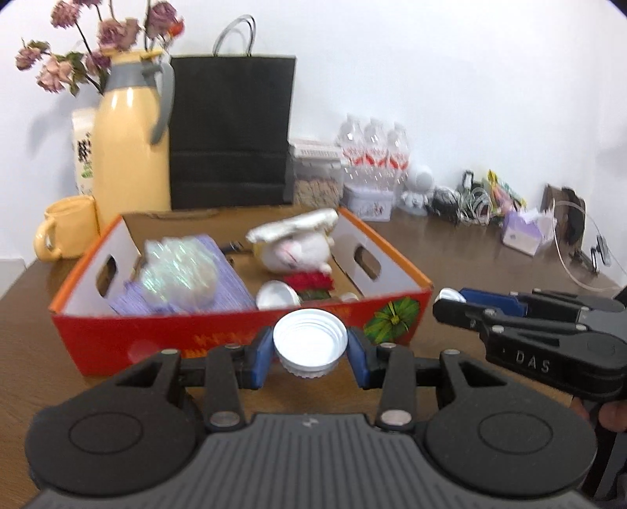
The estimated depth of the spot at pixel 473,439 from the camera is 0.05 metres.
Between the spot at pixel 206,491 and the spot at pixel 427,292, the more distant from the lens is the spot at pixel 427,292.
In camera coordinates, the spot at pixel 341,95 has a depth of 0.62 metres.
